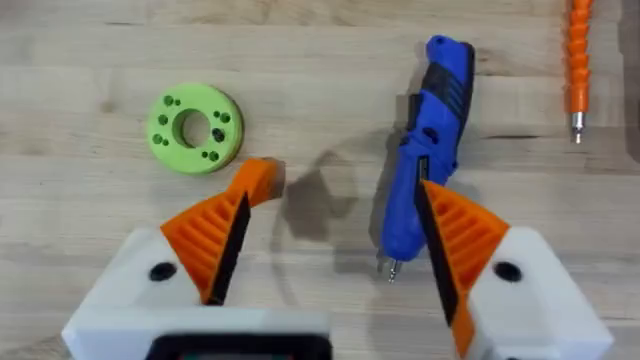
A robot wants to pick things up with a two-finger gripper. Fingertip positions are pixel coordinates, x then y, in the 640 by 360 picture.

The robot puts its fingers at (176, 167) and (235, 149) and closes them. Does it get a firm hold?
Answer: No

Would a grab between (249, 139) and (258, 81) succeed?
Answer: No

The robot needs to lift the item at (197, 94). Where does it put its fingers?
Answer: [[196, 131], [205, 73]]

